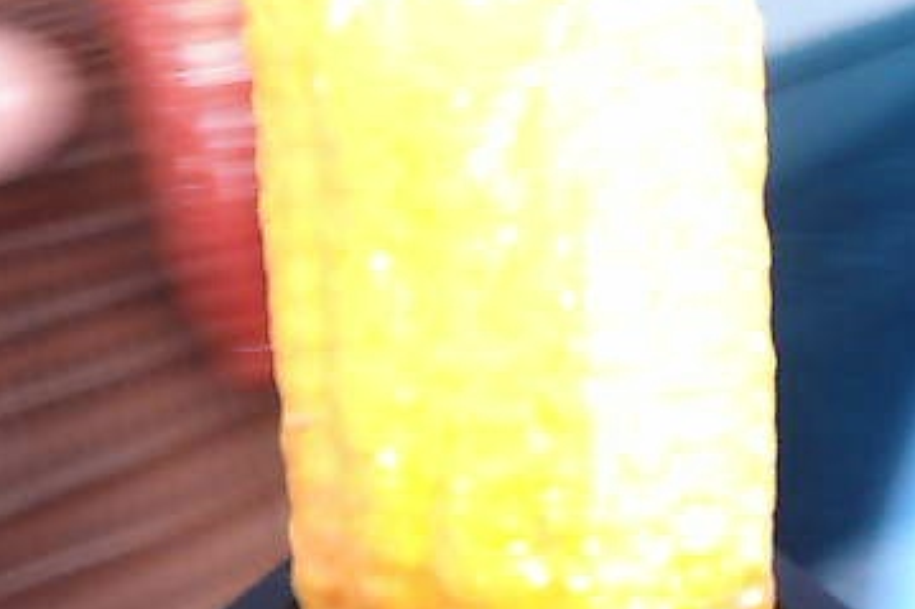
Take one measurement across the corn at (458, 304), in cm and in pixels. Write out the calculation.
Actual size ≈ 4.0 cm
Opposite edges: (273, 313), (767, 289)
Size in pixels = √((767 − 273)² + (313 − 289)²) = 495 px
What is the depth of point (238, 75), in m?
0.302
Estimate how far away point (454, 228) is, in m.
0.082
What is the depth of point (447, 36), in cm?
8.2
